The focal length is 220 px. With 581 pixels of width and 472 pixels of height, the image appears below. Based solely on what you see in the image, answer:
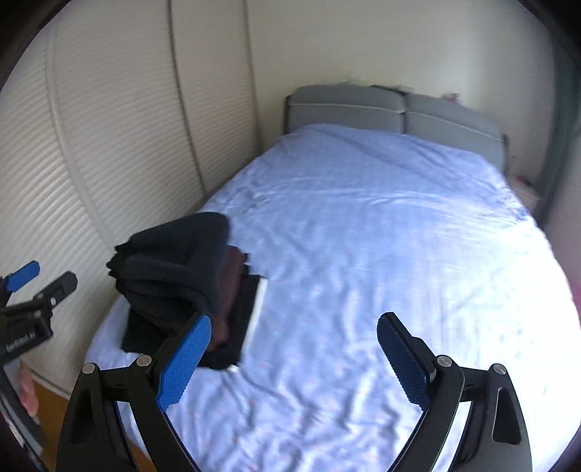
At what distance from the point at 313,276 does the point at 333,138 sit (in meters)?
1.046

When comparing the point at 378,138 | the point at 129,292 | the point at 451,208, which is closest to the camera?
the point at 129,292

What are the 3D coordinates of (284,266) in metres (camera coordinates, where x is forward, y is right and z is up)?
(0.580, -0.020, -0.042)

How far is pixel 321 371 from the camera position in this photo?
38.1 cm

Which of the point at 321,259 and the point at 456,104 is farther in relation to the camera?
the point at 456,104

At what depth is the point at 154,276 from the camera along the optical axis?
27.9 cm

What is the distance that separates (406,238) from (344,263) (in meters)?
0.230

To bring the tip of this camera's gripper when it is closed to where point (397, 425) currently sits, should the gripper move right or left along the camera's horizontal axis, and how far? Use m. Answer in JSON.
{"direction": "right", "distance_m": 0.193}

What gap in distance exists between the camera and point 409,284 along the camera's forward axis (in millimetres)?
501

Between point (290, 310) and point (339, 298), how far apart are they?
0.114m

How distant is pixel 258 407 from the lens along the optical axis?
0.341 metres

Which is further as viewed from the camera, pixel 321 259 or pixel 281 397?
pixel 321 259

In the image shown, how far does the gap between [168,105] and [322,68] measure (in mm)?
1278

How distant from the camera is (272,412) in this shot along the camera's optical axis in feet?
1.091

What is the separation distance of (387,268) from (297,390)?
368 millimetres

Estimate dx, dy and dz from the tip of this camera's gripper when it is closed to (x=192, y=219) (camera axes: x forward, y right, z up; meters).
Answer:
(0.215, -0.166, 0.088)

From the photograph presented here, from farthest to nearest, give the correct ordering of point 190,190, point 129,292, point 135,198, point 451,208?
point 190,190 > point 135,198 > point 451,208 > point 129,292

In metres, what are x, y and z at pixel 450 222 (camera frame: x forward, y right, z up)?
(0.669, 0.580, 0.103)

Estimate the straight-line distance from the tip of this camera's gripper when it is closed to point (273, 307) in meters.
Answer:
0.378

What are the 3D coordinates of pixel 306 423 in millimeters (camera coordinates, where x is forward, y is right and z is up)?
(314, 26, -310)

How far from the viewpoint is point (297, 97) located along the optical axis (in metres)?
1.494

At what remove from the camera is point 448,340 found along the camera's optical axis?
38.3 centimetres

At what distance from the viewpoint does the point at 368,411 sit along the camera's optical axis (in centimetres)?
31.4

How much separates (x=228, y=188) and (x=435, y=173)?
1033 millimetres

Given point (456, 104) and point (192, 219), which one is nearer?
point (192, 219)

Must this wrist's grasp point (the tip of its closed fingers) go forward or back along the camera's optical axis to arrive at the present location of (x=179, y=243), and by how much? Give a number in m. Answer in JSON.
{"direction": "forward", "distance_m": 0.193}

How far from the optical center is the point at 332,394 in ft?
1.137
